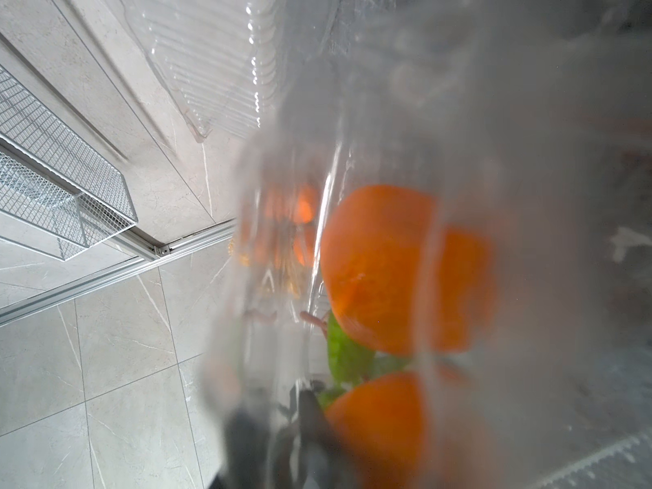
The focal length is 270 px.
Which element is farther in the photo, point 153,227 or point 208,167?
point 153,227

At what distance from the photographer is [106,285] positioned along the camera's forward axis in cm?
70.1

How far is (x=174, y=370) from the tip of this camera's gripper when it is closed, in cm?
73.1

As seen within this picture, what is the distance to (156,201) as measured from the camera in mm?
548

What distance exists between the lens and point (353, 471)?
0.204ft

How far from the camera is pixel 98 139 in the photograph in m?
0.37

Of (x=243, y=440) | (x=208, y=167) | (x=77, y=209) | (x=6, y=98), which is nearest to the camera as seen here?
(x=243, y=440)

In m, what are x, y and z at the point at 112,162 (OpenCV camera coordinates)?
(-0.361, -0.129, 0.416)

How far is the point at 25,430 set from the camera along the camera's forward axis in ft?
1.93

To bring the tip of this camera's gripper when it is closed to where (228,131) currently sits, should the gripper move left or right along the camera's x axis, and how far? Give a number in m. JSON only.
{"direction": "left", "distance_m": 0.158}

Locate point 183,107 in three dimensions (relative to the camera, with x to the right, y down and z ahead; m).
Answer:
(-0.210, -0.187, 0.374)

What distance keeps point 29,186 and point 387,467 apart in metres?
0.54

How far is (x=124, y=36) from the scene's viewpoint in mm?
280

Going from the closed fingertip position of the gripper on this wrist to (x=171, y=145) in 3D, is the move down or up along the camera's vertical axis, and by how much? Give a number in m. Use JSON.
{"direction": "up", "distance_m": 0.211}

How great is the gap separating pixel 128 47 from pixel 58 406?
82.6 centimetres

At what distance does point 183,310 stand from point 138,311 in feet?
0.42

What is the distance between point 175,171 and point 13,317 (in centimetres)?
68.4

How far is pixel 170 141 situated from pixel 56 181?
0.591ft

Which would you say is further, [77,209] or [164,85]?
[77,209]

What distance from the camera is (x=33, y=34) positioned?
0.24m

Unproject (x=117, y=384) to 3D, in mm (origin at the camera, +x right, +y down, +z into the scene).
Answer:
(-543, 340, 640)

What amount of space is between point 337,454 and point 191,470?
30.15 inches

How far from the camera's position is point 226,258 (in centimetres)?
75.5

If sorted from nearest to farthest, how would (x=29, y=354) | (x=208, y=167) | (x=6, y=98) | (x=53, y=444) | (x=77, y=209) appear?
1. (x=6, y=98)
2. (x=77, y=209)
3. (x=208, y=167)
4. (x=53, y=444)
5. (x=29, y=354)

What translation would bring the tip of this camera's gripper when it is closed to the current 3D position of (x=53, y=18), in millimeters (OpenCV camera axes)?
(-260, -264, 144)

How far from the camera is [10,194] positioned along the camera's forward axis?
1.070 ft
